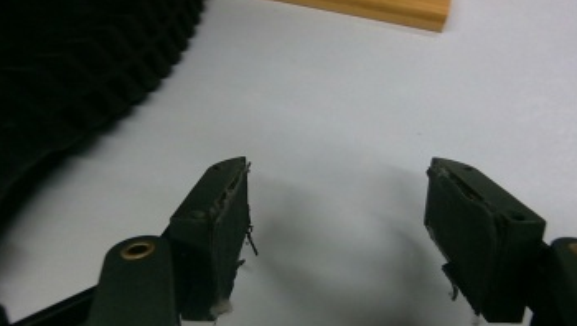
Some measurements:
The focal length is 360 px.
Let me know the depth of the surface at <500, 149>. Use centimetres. 13.0 centimetres
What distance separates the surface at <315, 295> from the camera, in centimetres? 10.6 centimetres
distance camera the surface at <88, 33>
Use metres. 0.115 metres
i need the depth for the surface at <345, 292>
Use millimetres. 106 millimetres
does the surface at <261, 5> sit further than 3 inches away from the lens Yes
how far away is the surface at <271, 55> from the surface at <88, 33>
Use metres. 0.071 metres
